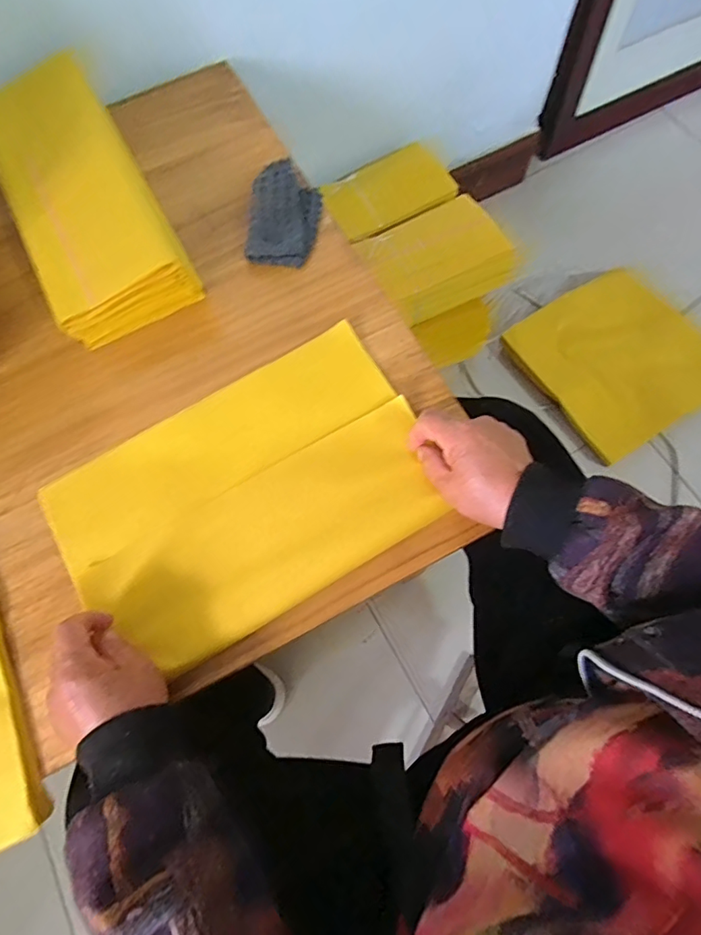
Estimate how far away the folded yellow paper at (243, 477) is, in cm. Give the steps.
Edge pixels: (77, 596), (411, 412)
Actual span ≈ 32.2 cm
Apparent span = √((411 - 77)² + (596 - 412)²) = 381 px
Focal length ≈ 500 px
Distance from the camera = focal length × actual span / apparent span = 500 × 32.2 / 381 = 42.3 cm
